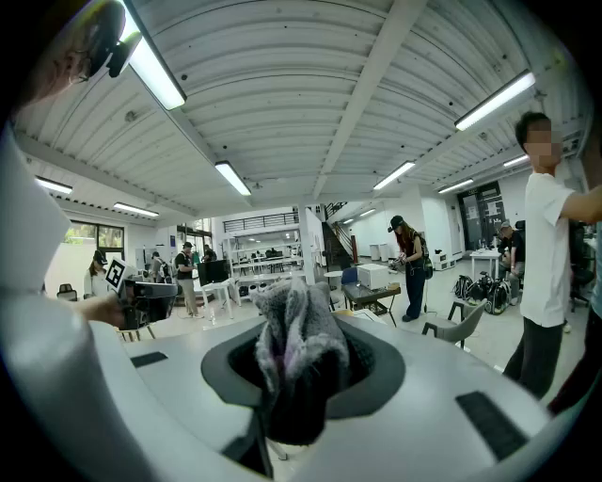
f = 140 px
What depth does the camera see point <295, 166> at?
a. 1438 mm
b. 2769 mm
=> b
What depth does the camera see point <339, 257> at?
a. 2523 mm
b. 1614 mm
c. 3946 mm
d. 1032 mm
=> c
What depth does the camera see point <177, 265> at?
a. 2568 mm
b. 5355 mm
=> a
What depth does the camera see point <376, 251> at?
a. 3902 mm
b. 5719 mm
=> b
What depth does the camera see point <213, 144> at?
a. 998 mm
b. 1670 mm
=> b
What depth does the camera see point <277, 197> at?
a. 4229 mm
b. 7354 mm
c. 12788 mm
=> a
